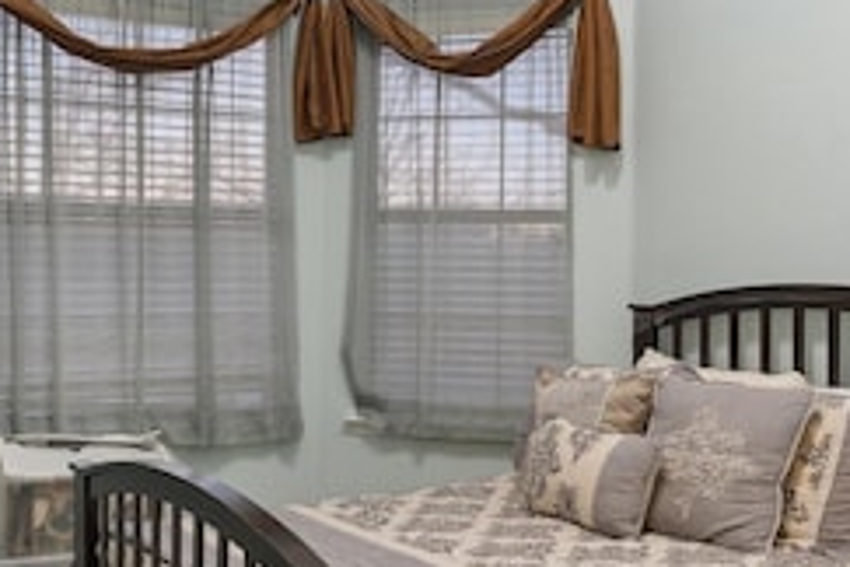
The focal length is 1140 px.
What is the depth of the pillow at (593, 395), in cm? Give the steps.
Edge pixels: (534, 390), (652, 402)
Actual size ≈ 34.7 cm
Apparent size = √((652 - 534)² + (402 - 390)²) = 119 px
Distance = focal length × actual size / apparent size = 1140 × 34.7 / 119 = 332.4 cm
